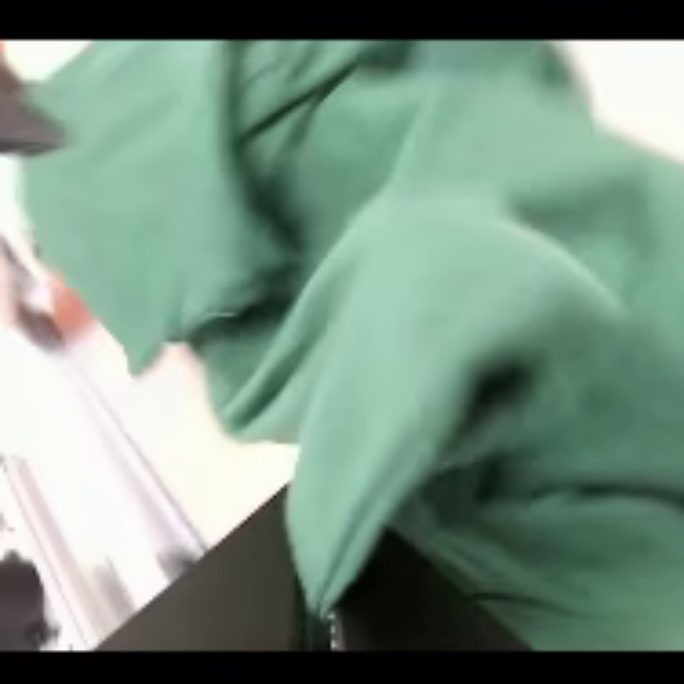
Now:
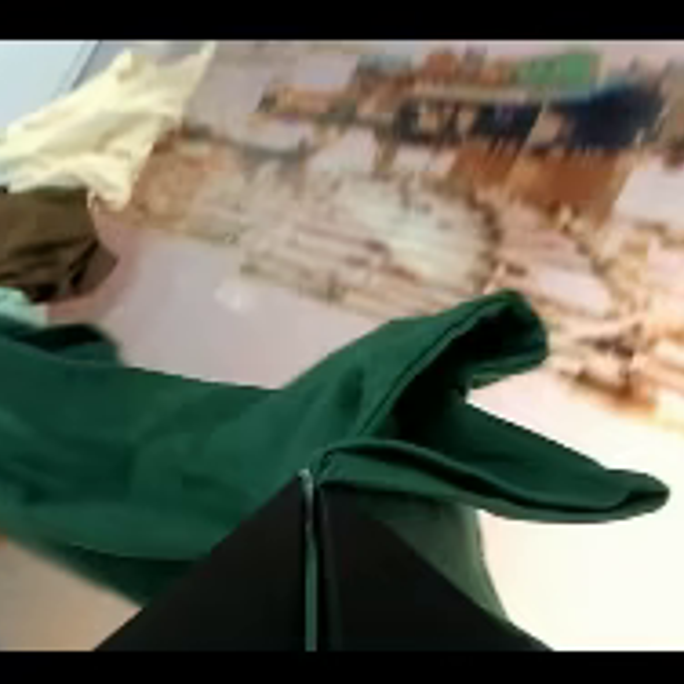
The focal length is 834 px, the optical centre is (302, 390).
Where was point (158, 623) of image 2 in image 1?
on the gripper
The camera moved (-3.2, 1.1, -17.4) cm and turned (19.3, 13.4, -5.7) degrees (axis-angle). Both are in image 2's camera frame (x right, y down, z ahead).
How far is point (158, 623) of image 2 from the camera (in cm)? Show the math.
In image 1: it moves with the camera, so can't triangulate
Depth by eye ~ 12.8 cm
